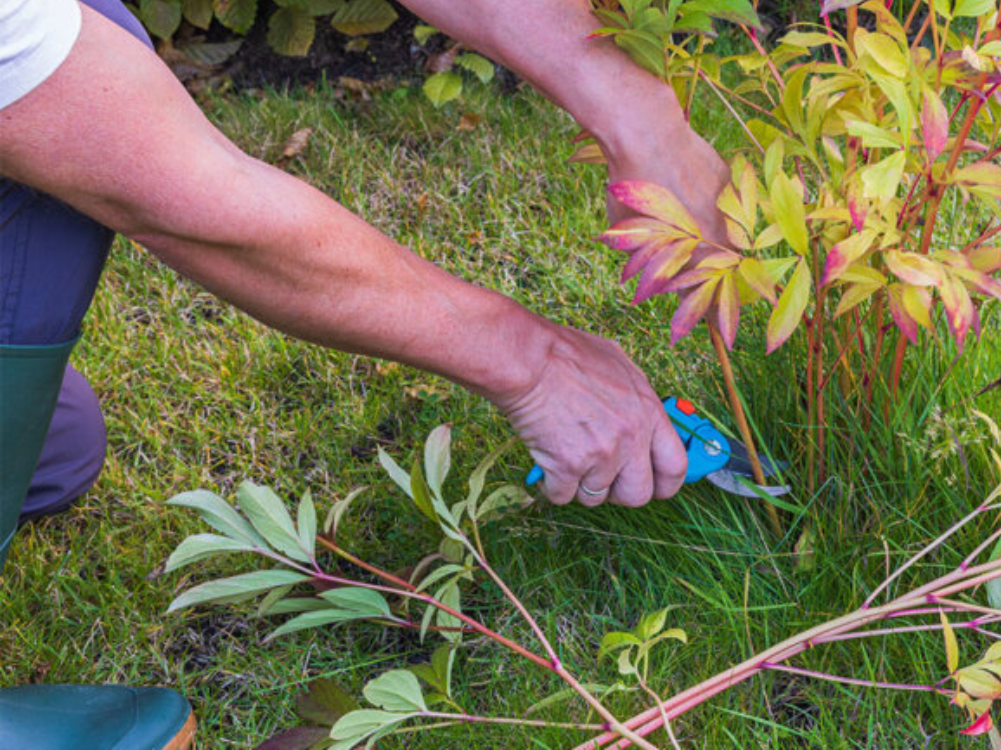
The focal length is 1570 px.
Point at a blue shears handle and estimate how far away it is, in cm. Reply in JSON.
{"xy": [691, 437], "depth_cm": 110.6}
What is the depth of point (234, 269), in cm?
91.8
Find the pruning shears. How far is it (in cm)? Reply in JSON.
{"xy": [707, 456], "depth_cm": 109.7}
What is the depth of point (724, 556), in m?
1.14
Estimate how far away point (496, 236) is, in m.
1.56
